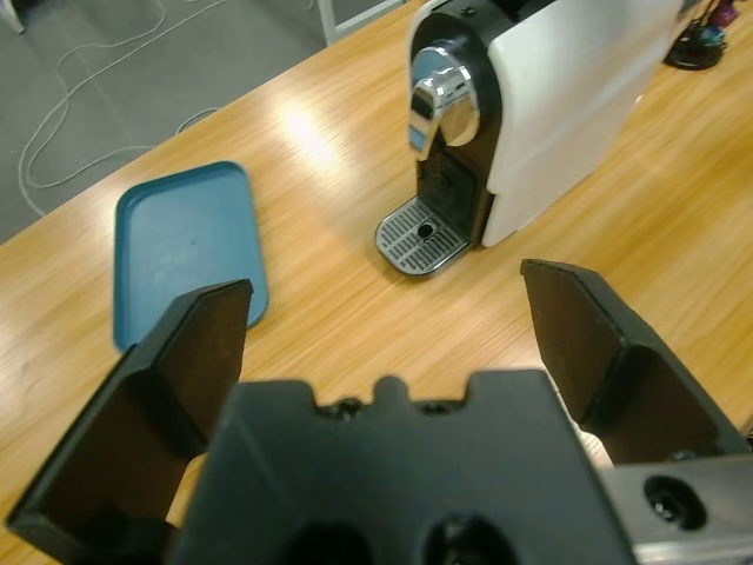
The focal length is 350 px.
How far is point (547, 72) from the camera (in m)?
0.209
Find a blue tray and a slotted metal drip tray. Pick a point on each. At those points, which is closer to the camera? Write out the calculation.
Blue tray: pixel (186, 234), depth ~ 42.7 cm
Slotted metal drip tray: pixel (417, 241), depth ~ 36.9 cm
Comparison: 36.9 < 42.7
Closer to the camera: slotted metal drip tray
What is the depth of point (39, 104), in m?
1.799
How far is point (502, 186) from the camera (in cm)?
27.9
